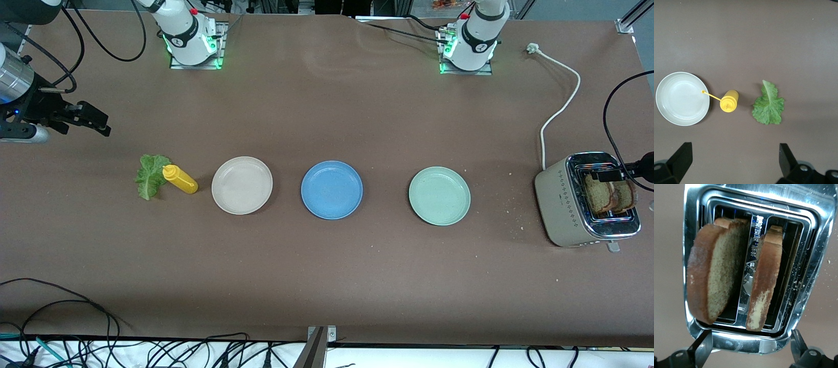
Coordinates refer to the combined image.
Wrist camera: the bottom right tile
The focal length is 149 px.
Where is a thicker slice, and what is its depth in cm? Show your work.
Pixel: (715, 279)
Endpoints: (703, 322), (725, 217)
Span in the image = √((725 − 703)² + (322 − 217)²) = 107 px
Actual span ≈ 10.3 cm
Distance from the camera = focal length × actual span / span in the image = 149 × 10.3 / 107 = 14.3 cm
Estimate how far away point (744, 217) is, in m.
0.153
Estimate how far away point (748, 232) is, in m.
0.177
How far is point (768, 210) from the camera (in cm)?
14.0
